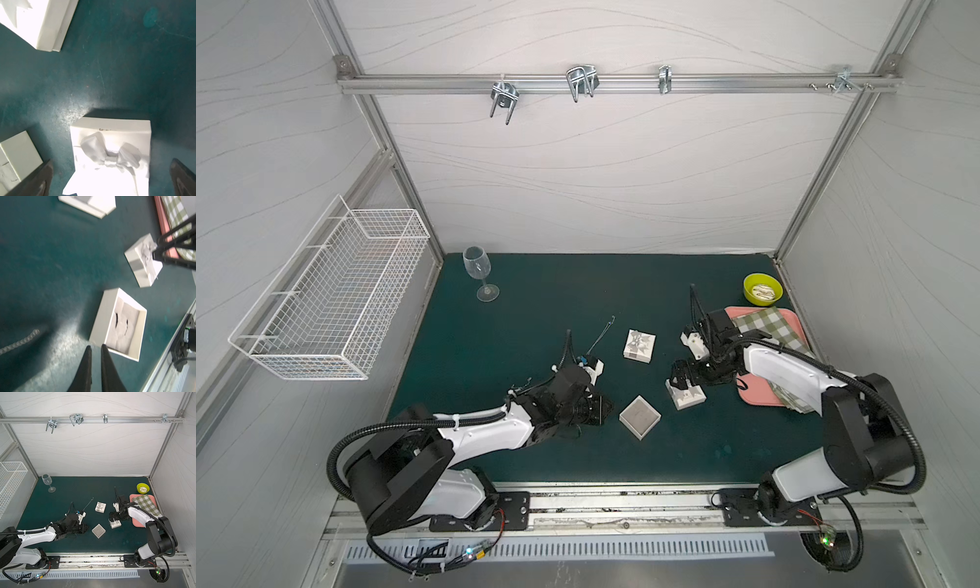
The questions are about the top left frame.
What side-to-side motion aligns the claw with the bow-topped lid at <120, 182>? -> 0.9 cm to the right
